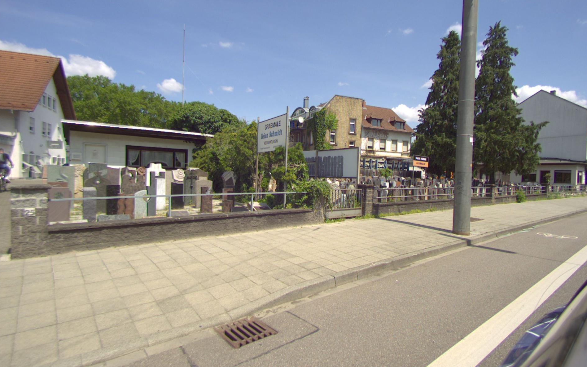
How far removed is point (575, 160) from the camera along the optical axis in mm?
40651

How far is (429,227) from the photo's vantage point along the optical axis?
8.57 m

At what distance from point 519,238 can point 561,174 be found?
45.5 m

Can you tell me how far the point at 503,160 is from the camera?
92.3ft

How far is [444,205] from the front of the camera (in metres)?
13.0

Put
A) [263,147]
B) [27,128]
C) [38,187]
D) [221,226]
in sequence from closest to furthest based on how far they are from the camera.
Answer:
[38,187], [221,226], [263,147], [27,128]

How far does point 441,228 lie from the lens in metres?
8.46

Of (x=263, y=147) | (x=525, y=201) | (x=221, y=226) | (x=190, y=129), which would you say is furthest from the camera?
(x=525, y=201)

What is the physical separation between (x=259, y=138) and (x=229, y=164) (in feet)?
8.74

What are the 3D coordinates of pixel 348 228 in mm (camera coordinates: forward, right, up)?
(7841, 1399, -1090)

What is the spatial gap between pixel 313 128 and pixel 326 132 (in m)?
1.87

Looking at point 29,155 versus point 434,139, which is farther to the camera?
point 434,139

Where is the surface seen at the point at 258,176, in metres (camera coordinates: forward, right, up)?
(11.89, -1.34, 0.27)

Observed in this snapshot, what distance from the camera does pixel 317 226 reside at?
7882 mm

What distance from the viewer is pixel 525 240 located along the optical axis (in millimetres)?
7872

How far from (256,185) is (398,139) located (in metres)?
40.0

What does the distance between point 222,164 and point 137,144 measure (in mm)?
6083

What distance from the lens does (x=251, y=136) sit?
10.8m

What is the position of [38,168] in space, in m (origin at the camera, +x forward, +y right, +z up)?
(28.08, -23.55, 1.30)

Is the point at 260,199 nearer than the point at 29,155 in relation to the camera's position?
Yes

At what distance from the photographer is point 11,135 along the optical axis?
24.0m

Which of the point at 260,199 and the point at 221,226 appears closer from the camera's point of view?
the point at 221,226

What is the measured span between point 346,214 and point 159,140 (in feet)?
37.4
